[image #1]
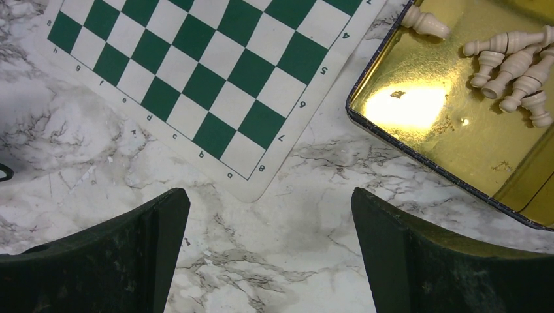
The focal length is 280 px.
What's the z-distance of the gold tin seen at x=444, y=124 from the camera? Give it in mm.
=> 244
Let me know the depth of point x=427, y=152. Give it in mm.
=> 249
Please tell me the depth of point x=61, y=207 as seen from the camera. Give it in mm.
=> 349
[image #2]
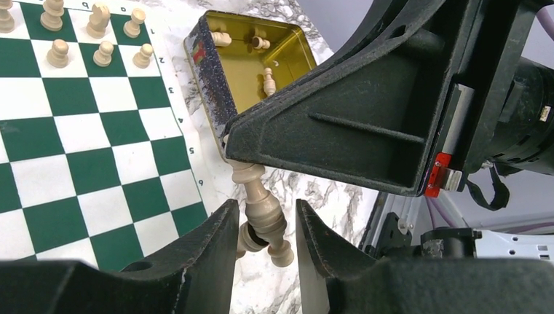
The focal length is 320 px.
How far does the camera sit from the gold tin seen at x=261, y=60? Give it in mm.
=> 476
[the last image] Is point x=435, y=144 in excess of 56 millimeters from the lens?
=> Yes.
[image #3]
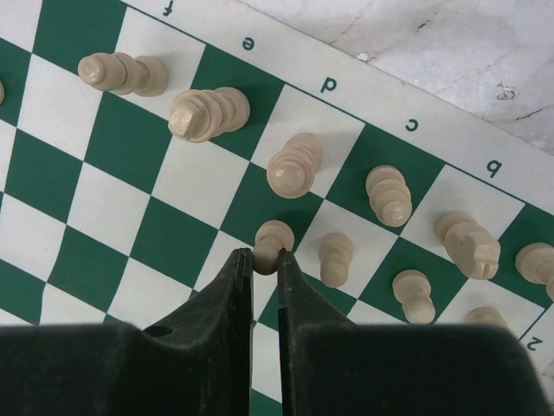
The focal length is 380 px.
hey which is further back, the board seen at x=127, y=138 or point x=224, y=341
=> board seen at x=127, y=138
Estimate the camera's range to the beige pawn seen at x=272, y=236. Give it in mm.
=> 155
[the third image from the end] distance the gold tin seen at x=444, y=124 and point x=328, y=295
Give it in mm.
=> 196
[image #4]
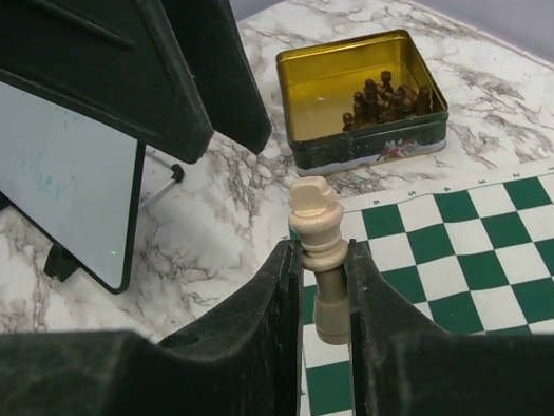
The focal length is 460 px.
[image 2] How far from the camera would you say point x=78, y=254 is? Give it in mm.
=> 257
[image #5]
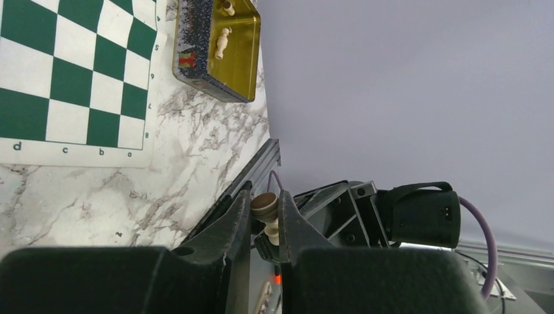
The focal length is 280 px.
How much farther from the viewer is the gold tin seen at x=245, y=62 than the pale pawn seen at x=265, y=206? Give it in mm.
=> 414
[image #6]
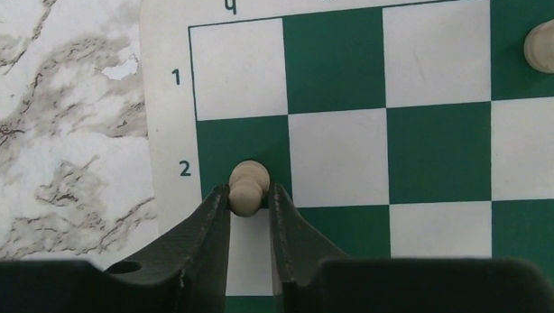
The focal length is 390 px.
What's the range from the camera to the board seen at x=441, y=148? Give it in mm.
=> 146
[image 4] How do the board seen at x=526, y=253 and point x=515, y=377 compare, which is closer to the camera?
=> point x=515, y=377
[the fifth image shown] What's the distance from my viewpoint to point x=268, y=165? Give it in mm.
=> 811
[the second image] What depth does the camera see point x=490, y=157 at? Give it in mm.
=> 162
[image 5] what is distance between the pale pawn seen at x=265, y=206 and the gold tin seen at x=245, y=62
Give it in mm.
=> 468
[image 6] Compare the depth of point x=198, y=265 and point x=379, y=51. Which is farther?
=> point x=379, y=51
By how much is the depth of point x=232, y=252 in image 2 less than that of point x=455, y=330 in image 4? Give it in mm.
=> 245
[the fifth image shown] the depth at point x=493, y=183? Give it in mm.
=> 726
